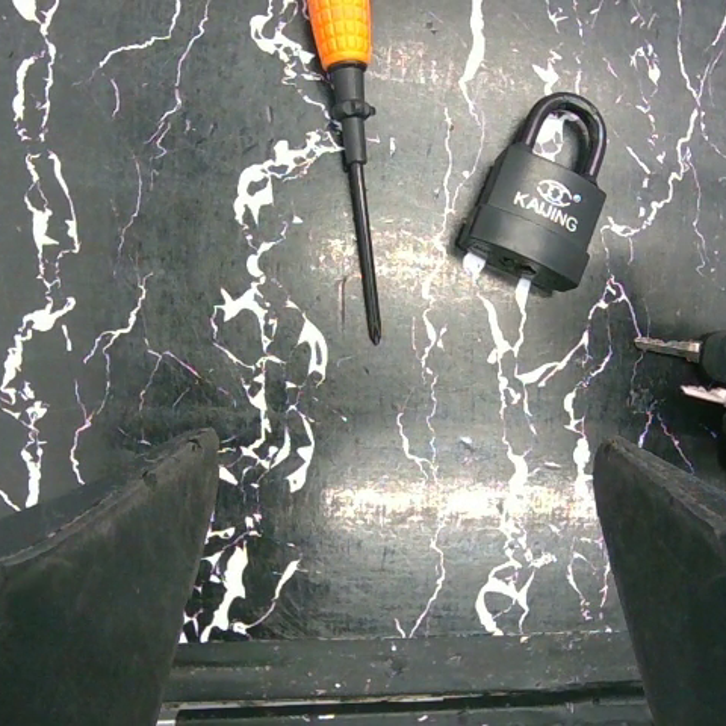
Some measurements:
If you cropped rows off the bottom of the photo one at a time, which of the key at (716, 351) or the black shackle would disappear first?
the key
For a person standing opposite the camera and facing it, which side of the key at (716, 351) is the padlock on from their point of view, right or left?
right
If I put my fingers on the right side of the key at (716, 351), from the camera's view, are they between the key at (716, 351) and the black shackle?
no
Would turning the camera to the right make the black shackle drift toward the edge of the frame?
no
If you crop this photo a little at a time from the top edge, which of the padlock or the key at (716, 351) gets cut off first?
the padlock
